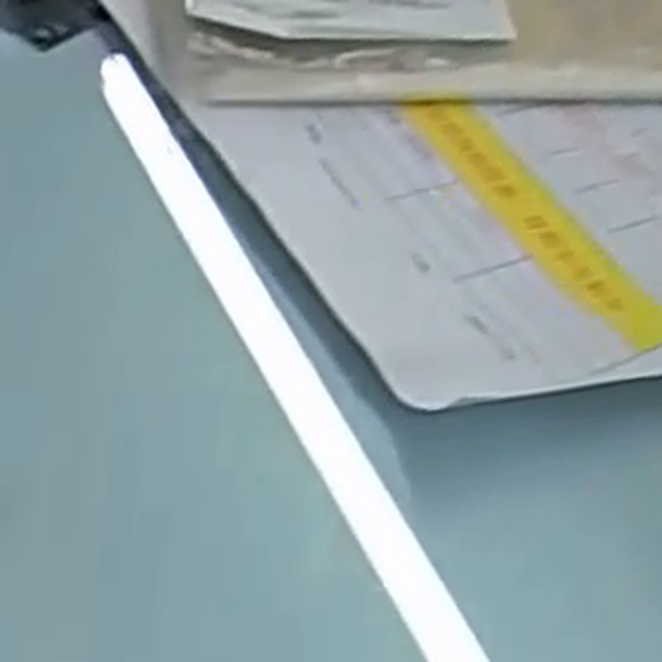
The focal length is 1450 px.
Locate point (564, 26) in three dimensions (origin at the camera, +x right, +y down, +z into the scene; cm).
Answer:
(6.9, -9.0, 44.4)

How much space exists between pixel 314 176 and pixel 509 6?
0.090 meters

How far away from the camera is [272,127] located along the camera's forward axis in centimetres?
41.4

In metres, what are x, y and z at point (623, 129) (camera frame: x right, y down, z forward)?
(0.085, -0.058, 0.433)

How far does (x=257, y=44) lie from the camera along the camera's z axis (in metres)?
0.414

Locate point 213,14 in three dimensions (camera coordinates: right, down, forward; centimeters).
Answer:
(-3.4, -9.0, 41.8)

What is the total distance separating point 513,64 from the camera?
1.437 ft

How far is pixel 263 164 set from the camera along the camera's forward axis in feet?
1.321

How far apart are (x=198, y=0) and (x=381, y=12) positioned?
5.5 cm

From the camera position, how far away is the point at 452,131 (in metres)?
0.425

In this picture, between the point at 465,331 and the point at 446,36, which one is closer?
the point at 465,331

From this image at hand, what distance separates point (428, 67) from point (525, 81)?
2.9 centimetres

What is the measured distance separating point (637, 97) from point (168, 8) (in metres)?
0.141

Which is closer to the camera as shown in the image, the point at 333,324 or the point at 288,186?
the point at 333,324

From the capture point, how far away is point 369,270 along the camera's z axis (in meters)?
0.375

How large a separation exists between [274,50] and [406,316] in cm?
9.8

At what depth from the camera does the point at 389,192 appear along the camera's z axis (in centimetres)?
40.2

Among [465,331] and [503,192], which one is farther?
[503,192]

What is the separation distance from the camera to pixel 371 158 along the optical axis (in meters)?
0.411

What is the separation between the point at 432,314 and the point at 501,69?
0.336ft

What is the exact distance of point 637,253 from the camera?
0.404 metres
